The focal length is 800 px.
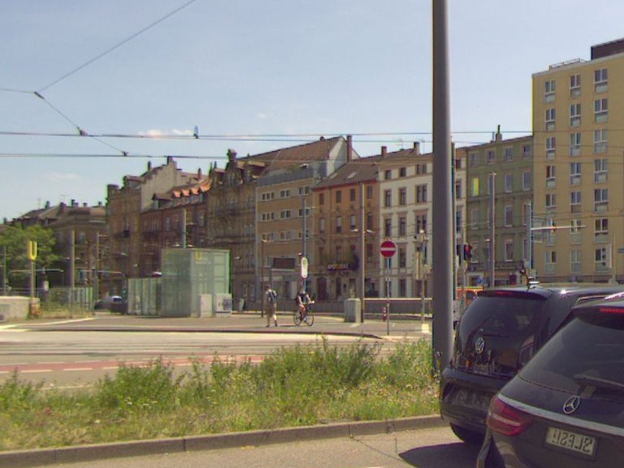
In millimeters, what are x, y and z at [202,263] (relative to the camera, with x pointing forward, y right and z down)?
(53554, -6725, 1867)

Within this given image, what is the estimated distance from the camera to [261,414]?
307 inches

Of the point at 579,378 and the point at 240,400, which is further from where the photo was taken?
the point at 240,400

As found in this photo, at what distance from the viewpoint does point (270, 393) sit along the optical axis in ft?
28.5

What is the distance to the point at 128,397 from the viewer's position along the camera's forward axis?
355 inches

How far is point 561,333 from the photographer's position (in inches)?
137

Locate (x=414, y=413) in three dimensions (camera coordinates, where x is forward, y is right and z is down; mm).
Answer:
(7960, 1027, 1735)

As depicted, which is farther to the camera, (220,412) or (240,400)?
(240,400)

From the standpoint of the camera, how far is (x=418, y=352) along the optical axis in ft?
39.0

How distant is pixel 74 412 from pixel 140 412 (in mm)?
613

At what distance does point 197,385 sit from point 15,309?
43193mm

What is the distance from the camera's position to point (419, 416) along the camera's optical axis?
26.2ft

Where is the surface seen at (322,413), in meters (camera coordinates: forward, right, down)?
(8.16, 0.12, 1.74)

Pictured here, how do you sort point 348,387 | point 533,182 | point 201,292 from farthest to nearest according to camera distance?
point 533,182
point 201,292
point 348,387

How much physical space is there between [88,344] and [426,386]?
15204 millimetres

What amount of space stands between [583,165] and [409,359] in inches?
2601

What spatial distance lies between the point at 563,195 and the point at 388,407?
7041 centimetres

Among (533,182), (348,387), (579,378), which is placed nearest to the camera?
(579,378)

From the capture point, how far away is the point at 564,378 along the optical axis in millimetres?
2977

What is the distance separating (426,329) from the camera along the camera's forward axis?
1039cm

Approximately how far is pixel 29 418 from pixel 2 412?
502 mm

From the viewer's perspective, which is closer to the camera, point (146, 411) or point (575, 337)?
point (575, 337)

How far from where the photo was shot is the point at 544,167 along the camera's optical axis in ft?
253
